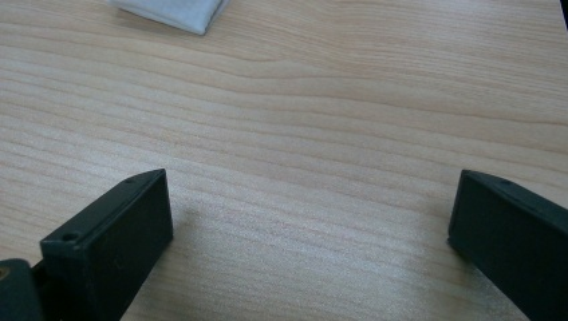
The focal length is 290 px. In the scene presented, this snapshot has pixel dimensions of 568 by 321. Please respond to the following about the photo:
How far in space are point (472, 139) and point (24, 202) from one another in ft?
0.569

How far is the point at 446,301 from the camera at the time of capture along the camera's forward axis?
0.300 ft

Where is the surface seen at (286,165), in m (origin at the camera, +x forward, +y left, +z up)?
(0.112, -0.001, -0.002)

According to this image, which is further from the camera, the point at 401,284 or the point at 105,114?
the point at 105,114

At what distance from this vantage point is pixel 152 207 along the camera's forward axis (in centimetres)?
7.3

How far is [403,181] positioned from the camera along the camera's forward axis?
0.358 ft

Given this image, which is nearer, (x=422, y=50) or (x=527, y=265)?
(x=527, y=265)

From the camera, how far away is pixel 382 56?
0.136 m

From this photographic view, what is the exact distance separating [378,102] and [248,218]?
0.073 m

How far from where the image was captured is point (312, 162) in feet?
0.370

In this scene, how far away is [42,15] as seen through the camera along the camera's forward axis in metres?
0.150

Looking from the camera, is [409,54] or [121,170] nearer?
[121,170]

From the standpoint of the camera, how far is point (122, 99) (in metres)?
0.127

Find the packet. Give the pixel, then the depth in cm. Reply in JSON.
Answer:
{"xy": [170, 14], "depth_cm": 13.7}

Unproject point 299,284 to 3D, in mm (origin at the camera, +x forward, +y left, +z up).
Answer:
(94, -5, -40)

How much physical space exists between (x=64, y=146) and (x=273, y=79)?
91 millimetres

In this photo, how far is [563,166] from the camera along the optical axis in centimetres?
11.1
